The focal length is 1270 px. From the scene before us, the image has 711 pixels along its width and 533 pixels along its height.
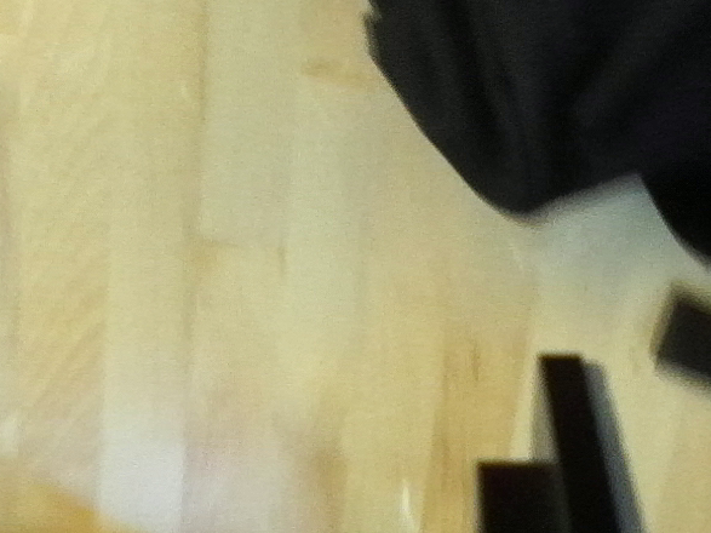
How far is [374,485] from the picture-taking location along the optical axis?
0.48 m

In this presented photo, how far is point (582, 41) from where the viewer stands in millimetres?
370

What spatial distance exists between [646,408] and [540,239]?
7.8 cm

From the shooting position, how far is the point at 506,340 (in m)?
0.46

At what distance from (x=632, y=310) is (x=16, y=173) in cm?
21.9

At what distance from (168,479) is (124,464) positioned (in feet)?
0.06

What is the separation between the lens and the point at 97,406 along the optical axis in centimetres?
47.2

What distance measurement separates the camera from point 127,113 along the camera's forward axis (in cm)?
43.6

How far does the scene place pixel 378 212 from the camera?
1.457ft

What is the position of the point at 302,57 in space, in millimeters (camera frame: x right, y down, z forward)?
(-17, -68, 427)

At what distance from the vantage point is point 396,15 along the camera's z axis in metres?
0.39

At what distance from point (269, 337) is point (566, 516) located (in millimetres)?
337

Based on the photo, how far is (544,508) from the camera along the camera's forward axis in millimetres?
143

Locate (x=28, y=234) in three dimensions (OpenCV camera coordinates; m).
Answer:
(-0.112, -0.010, 0.450)

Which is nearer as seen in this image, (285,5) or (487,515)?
(487,515)

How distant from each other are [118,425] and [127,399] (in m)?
0.01

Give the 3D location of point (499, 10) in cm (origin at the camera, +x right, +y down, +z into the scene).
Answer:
(4.2, -7.3, 37.4)

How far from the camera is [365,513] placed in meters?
0.48
